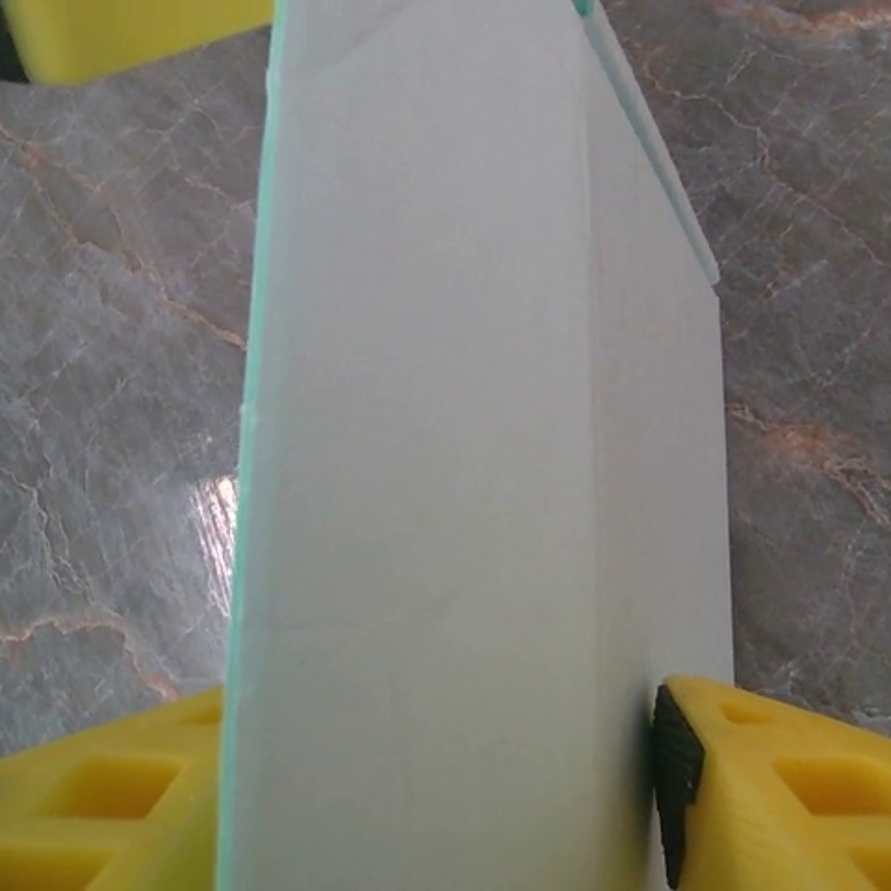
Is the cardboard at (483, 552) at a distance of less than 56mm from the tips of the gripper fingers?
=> Yep
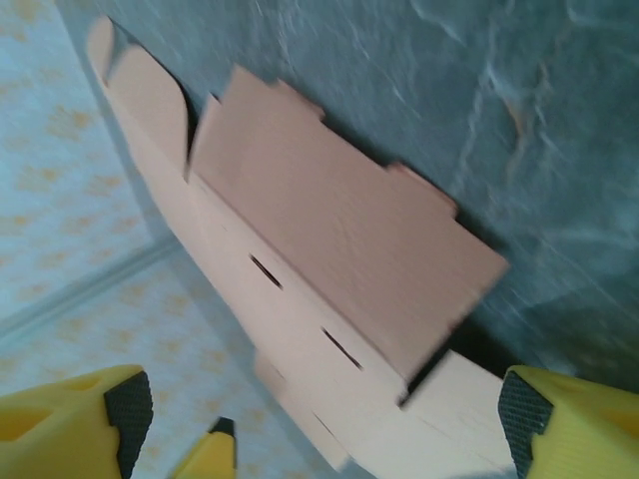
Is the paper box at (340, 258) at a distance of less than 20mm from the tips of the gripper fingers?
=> Nope
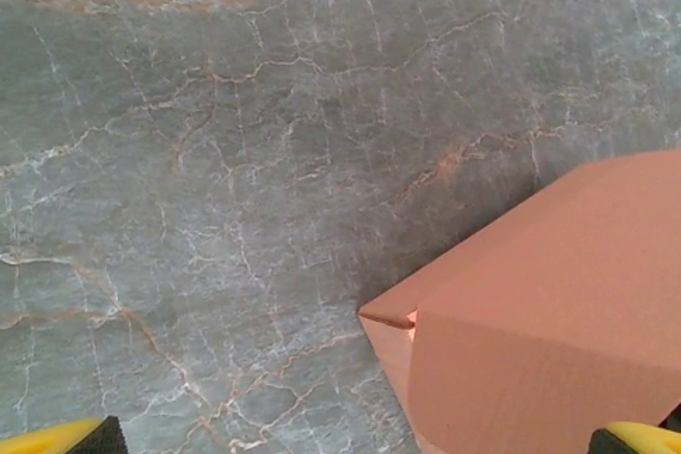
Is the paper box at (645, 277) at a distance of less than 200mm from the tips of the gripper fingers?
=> Yep
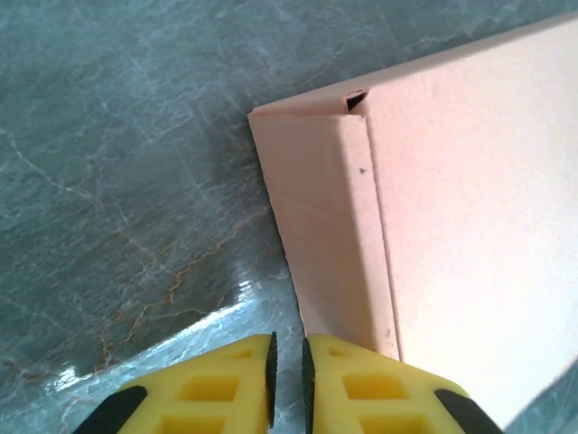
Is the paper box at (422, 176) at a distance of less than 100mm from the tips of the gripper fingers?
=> Yep
